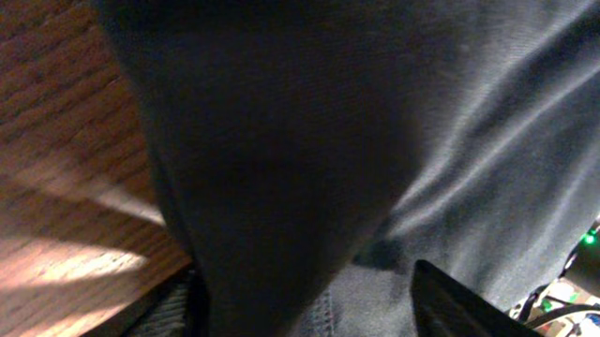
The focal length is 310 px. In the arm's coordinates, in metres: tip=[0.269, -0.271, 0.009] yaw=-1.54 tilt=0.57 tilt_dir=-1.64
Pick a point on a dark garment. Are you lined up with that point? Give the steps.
Dark garment: pixel (371, 129)
Going straight down, the gripper lands at: (299, 275)
Offset right in the image ≈ 0.027 m
Offset up in the image ≈ 0.042 m
Image right, in the arm's axes = (cos(yaw), sin(yaw)) = (cos(-1.54), sin(-1.54)) = (0.031, -1.000)
Image up, in the arm's axes = (-sin(yaw), cos(yaw)) = (1.000, 0.031)
Move = offset right · image right + offset up · image up = 0.027 · (0.031, -1.000) + 0.042 · (1.000, 0.031) = (0.043, -0.026) m
New position = tip + move = (0.269, -0.271) + (0.043, -0.026) = (0.312, -0.297) m
Length of the move = √(0.043² + (-0.026)²) = 0.050 m
Lined up (within 0.02 m)? 0.050 ≥ 0.02, so no
